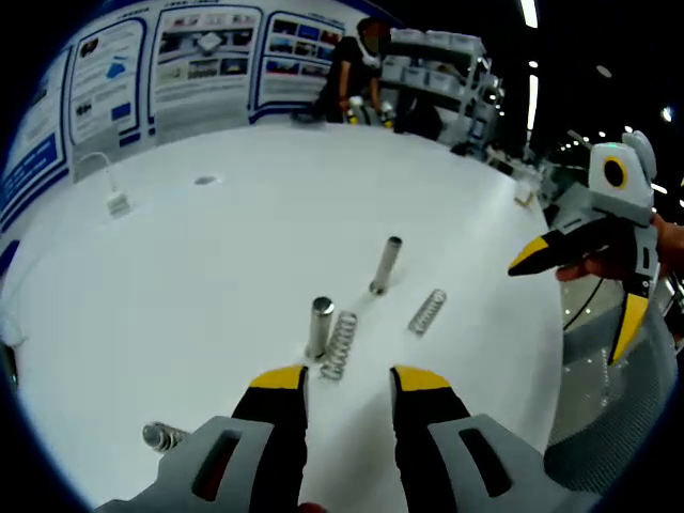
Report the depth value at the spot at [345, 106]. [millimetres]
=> 1163 millimetres
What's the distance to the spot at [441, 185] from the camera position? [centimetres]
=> 52.1 centimetres
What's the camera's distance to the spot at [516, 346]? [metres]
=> 0.176 metres
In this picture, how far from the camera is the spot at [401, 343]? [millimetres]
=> 170 millimetres
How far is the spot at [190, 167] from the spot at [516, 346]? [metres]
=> 0.639 metres
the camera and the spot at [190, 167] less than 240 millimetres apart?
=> no
